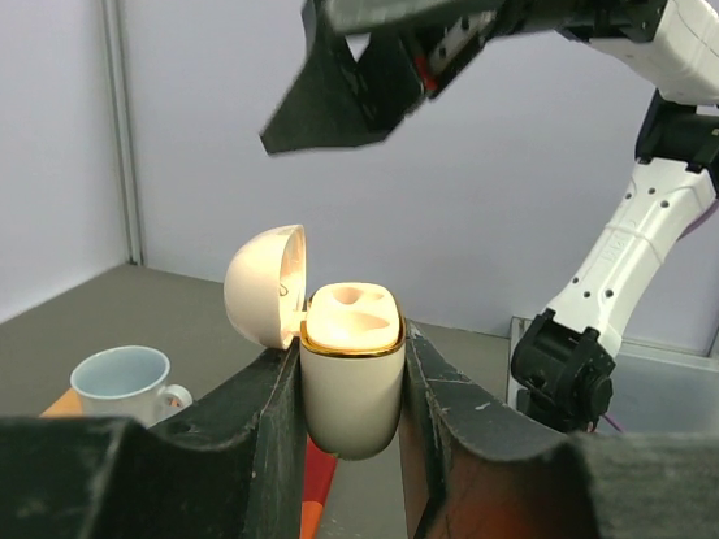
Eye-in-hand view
depth at pixel (524, 366) (cm) = 49
depth at pixel (156, 329) (cm) = 74
depth at pixel (40, 50) (cm) = 74
depth at pixel (459, 24) (cm) = 25
depth at pixel (710, 278) (cm) = 73
depth at pixel (454, 209) (cm) = 80
pixel (73, 101) camera range (cm) = 81
